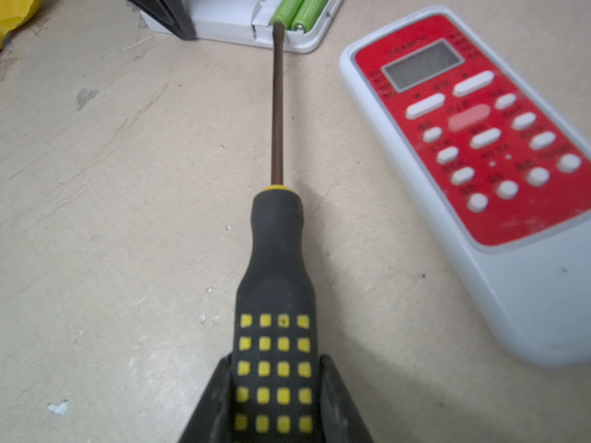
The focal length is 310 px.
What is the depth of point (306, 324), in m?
0.081
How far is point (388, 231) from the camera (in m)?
0.117
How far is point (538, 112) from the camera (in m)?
0.104
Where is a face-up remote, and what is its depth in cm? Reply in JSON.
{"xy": [584, 275], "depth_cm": 8.3}
